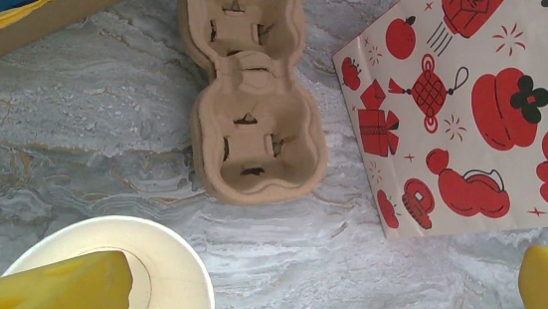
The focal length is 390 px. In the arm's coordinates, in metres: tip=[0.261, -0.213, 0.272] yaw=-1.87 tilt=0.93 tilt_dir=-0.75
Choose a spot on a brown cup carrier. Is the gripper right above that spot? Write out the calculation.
Brown cup carrier: at (260, 153)
Where the gripper would land: (205, 270)
Error right in the image ≈ 0.071 m
Error up in the image ≈ 0.099 m
Image right, in the arm's axes = (cos(yaw), sin(yaw)) = (cos(-1.87), sin(-1.87)) = (-0.295, -0.956)
Image up, in the arm's axes = (-sin(yaw), cos(yaw)) = (0.956, -0.295)
Move = error right × image right + error up × image up = 0.071 × (-0.295, -0.956) + 0.099 × (0.956, -0.295) = (0.074, -0.097) m
Target = tip + move = (0.261, -0.213) + (0.074, -0.097) = (0.335, -0.310) m
Distance to move = √(0.074² + (-0.097)²) = 0.122 m
Lined up (within 0.02 m)? 0.122 ≥ 0.02, so no
